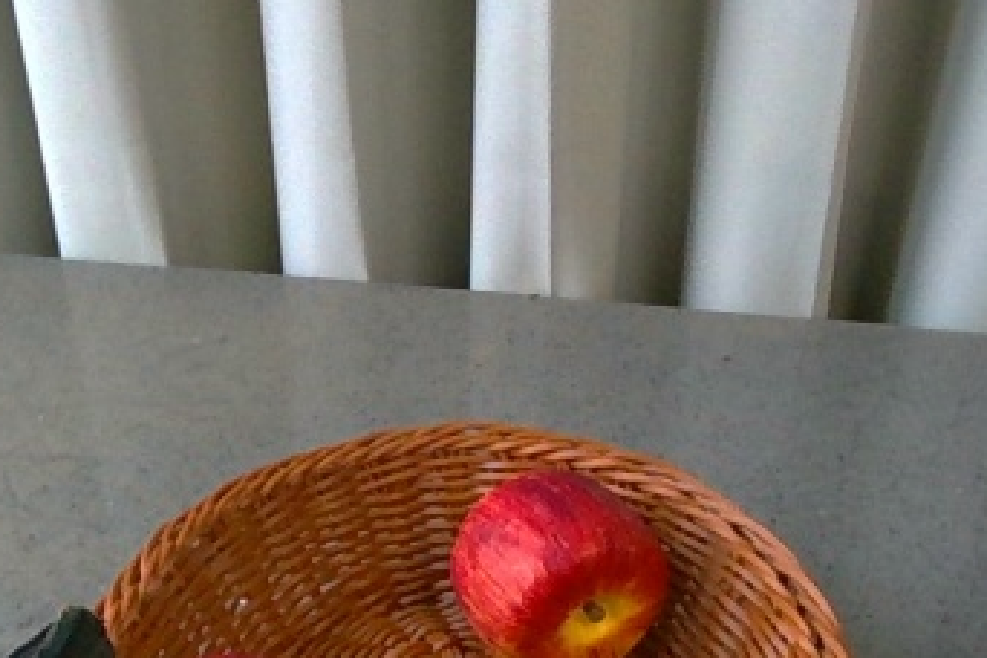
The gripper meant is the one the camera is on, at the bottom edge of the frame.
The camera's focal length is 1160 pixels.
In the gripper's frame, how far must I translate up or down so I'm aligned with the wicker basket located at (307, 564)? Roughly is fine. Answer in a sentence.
You'd move 0.20 meters down.
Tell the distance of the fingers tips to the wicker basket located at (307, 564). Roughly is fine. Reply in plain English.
Distance from the fingertips to the wicker basket located at (307, 564): 0.34 meters.
